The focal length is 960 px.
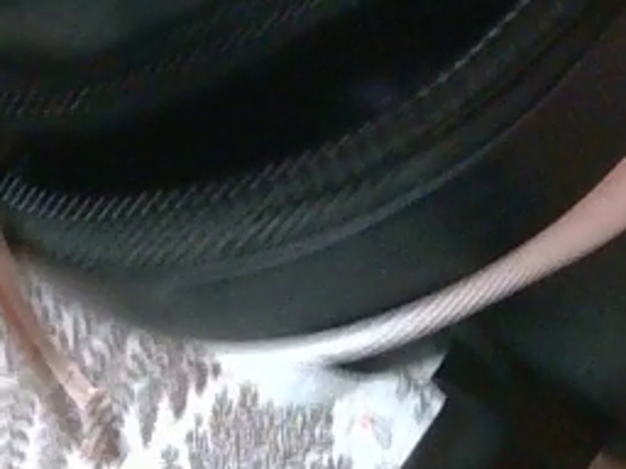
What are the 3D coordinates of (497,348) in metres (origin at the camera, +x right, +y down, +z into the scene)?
(0.024, 0.015, 0.125)

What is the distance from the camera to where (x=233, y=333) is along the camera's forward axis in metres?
0.09

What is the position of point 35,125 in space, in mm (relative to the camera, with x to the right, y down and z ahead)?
(-26, -10, 91)

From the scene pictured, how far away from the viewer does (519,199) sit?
8.3cm

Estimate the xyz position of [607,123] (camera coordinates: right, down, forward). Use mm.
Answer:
(27, -10, 85)

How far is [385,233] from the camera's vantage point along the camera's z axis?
0.08 m

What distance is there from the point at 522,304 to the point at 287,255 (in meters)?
0.04

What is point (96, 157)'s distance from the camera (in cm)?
9.1

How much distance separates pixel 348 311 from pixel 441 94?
0.02 meters

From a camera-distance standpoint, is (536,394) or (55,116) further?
(536,394)

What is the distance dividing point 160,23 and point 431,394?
0.14 metres

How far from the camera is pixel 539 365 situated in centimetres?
12.2

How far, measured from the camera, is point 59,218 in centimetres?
9.2

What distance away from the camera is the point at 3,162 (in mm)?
96

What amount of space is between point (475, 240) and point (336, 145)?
0.050ft

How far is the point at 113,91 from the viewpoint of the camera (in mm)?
86

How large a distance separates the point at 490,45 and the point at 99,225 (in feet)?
0.13

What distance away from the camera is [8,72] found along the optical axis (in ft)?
0.30

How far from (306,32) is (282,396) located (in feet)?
0.54

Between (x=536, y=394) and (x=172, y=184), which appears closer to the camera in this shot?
(x=172, y=184)
